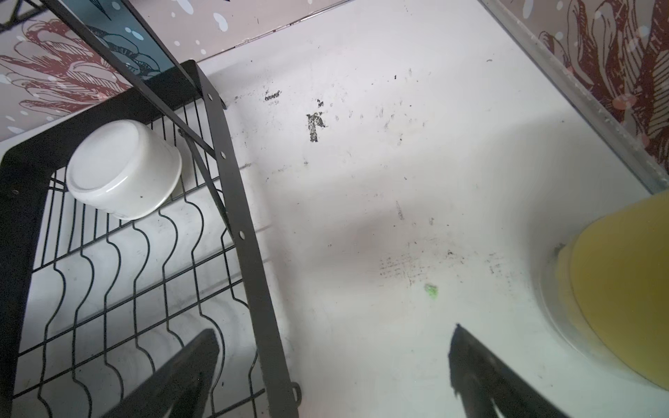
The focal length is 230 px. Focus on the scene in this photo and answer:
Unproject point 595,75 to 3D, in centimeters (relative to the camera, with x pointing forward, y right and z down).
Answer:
(30.0, 33.5, -15.5)

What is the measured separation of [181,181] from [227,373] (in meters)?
0.214

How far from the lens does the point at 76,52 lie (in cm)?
40.9

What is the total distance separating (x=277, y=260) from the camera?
0.855 feet

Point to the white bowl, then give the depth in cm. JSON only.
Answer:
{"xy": [122, 168], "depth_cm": 24.9}

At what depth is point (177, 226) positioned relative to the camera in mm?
286

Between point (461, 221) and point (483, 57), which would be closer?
point (461, 221)

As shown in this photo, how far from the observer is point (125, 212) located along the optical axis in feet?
0.888

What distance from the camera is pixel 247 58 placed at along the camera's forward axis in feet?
1.323

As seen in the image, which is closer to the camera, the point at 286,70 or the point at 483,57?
the point at 483,57

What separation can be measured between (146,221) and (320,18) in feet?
1.312

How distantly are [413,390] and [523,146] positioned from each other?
256 mm

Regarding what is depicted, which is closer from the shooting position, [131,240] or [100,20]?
[131,240]

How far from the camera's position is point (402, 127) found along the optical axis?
0.294 metres

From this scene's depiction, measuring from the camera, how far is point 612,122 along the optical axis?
0.294 meters

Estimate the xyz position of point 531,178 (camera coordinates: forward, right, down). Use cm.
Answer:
(24.3, 20.4, -2.6)

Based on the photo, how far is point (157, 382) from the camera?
0.219ft

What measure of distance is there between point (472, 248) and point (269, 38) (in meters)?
0.437
